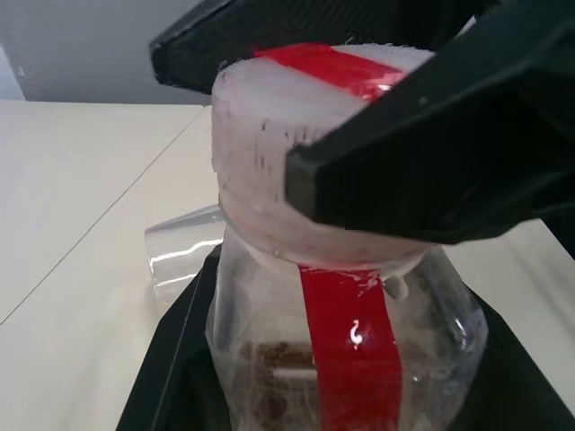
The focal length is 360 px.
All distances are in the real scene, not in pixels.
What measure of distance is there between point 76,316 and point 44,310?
1.02 inches

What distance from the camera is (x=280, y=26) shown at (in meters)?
0.06

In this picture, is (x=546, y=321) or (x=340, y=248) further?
(x=546, y=321)

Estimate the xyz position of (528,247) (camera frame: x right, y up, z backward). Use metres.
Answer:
(0.200, -0.024, -0.286)

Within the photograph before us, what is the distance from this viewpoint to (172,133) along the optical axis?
48.1cm

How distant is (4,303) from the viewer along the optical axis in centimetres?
24.2

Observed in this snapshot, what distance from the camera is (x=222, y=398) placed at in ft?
0.20

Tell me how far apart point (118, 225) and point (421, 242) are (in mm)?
312

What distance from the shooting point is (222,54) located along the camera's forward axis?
0.06 metres

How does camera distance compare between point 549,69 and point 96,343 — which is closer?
point 549,69

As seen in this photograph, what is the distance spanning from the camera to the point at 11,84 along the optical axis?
657 millimetres

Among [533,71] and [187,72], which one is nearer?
[533,71]

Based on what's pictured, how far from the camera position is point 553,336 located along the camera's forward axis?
0.721ft

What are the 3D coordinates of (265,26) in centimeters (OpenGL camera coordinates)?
(-0.4, 3.4, -6.1)

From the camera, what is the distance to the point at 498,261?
273 millimetres

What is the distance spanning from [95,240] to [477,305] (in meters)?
0.31

